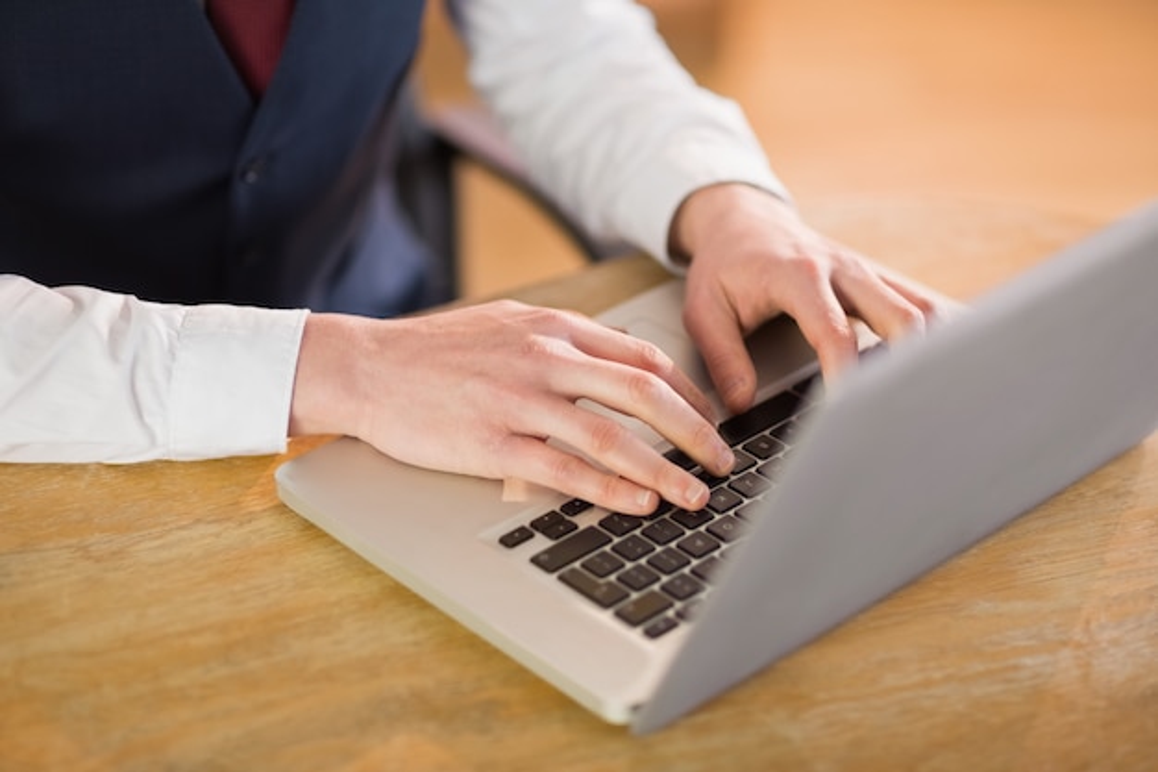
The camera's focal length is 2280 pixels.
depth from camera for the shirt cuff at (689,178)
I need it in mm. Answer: 1221 millimetres.
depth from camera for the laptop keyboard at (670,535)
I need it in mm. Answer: 957 millimetres.
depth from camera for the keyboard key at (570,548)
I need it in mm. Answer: 950 millimetres.
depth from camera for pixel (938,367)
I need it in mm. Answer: 795 millimetres.
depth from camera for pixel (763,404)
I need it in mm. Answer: 1065 millimetres.
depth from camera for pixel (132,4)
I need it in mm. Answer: 1176 millimetres.
